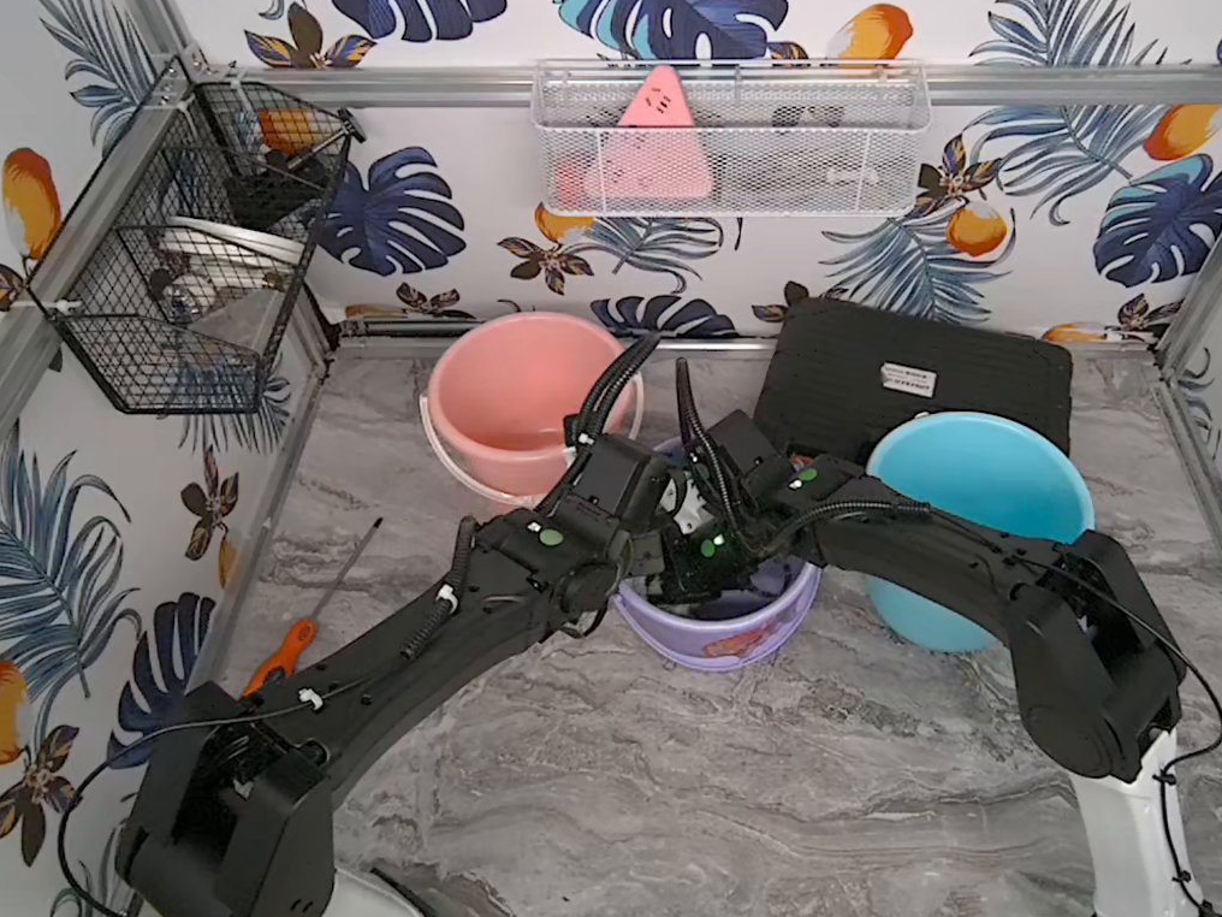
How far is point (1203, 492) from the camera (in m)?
1.120
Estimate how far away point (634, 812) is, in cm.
85.5
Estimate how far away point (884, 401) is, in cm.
109.9
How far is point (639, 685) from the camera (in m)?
0.935
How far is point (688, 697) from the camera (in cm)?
92.4
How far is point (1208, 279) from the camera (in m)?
1.146
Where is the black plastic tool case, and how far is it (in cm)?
(850, 374), 111.4 cm
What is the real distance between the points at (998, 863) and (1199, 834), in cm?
19.6
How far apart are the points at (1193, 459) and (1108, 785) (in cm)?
75.9
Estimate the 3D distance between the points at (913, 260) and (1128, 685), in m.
0.726
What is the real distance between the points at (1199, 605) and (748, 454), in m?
0.592
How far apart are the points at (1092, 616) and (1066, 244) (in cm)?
69.3
